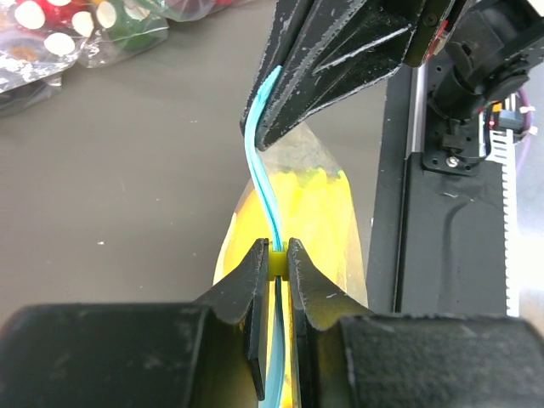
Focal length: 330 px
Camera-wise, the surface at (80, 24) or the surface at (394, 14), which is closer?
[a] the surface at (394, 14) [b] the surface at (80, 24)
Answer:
[a]
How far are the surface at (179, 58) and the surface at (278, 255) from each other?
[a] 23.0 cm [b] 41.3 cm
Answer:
[b]
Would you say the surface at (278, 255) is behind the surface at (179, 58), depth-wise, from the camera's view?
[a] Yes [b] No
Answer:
[b]
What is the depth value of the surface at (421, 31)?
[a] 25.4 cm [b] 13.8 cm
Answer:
[b]
